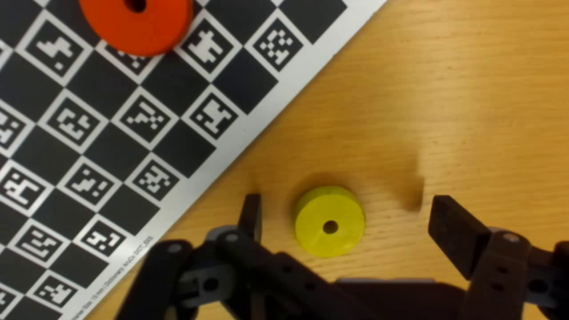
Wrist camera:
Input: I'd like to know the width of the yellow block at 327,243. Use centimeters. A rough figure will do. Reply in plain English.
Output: The width across the yellow block at 327,243 works out to 3 centimeters.
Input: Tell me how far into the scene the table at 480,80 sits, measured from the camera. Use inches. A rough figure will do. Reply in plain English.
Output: The estimated depth of the table at 480,80 from the camera is 6 inches.
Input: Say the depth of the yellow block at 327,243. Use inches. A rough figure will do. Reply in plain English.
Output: Measured from the camera, the yellow block at 327,243 is 6 inches away.
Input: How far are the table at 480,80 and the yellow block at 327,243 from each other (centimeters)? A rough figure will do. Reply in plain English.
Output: From the table at 480,80 to the yellow block at 327,243 it is 11 centimeters.
